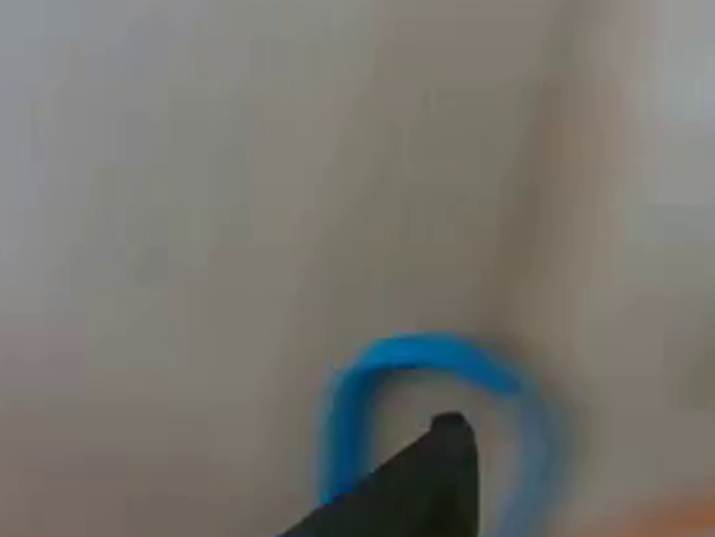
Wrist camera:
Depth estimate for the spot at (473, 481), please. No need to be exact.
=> 10 centimeters
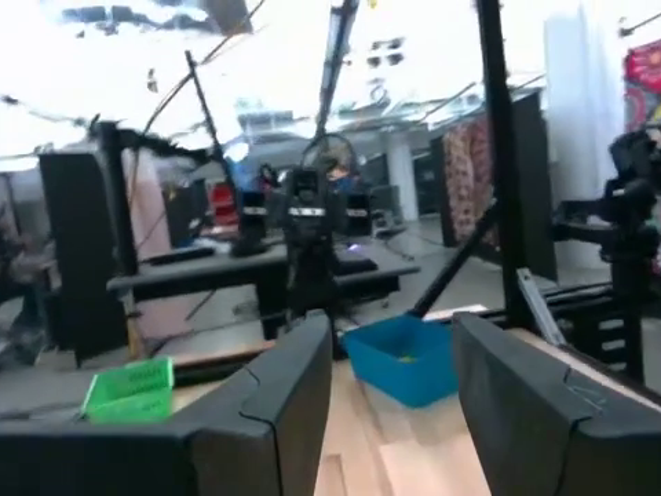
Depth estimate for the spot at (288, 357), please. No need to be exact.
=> 8 centimeters
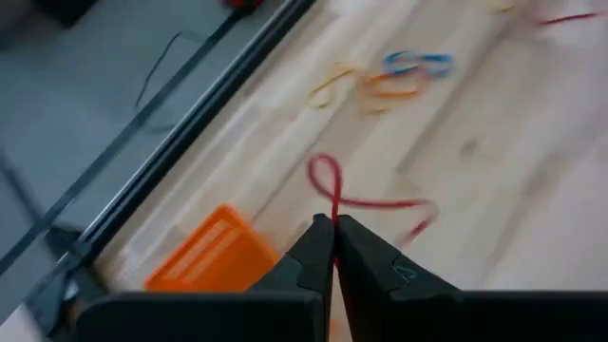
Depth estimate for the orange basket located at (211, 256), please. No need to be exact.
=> 32 centimeters
